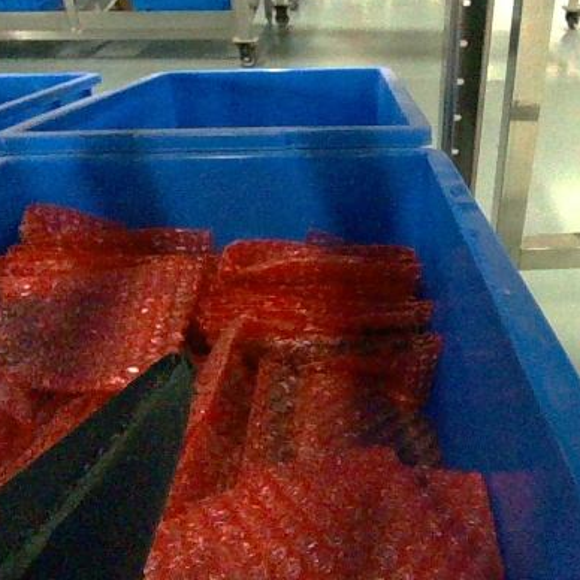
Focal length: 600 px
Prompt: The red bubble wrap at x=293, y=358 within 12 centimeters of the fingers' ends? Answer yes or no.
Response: no

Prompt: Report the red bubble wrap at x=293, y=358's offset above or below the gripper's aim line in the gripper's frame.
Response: 18.1 centimeters down

